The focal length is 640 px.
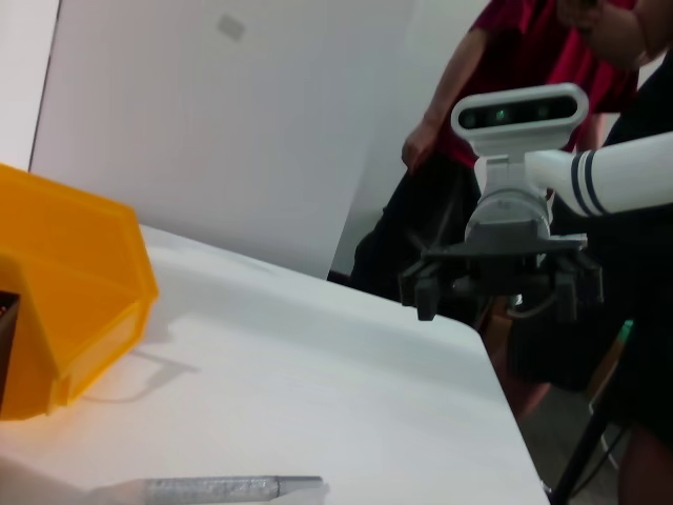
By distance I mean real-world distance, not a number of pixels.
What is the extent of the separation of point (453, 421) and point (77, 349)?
0.330m

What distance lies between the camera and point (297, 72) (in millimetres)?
767

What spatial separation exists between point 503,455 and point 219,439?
246 millimetres

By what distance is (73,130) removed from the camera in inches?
30.74

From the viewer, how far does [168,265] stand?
691 millimetres

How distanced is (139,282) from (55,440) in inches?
5.04

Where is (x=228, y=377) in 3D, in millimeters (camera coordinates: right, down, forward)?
(-82, 99, 521)

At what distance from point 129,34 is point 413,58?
202.3 centimetres

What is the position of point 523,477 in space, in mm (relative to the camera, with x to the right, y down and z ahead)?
(156, 179, 521)

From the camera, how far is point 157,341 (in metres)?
0.541

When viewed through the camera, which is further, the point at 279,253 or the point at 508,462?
the point at 279,253

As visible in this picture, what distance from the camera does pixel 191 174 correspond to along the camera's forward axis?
0.801 m

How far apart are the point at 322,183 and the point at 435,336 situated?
0.784ft

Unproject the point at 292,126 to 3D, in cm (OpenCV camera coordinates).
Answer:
(-4.5, -15.8, 78.7)

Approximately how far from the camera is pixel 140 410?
44.7 centimetres

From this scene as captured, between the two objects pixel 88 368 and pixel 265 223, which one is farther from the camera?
pixel 265 223

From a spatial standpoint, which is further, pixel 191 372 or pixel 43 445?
pixel 191 372

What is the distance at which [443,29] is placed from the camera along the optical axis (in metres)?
2.565

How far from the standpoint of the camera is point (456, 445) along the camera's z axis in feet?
1.745

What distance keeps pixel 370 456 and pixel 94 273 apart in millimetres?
246

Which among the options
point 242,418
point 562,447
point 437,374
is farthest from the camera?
point 562,447

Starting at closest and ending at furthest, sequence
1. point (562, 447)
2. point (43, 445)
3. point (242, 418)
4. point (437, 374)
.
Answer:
1. point (43, 445)
2. point (242, 418)
3. point (437, 374)
4. point (562, 447)

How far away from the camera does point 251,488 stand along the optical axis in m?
0.394
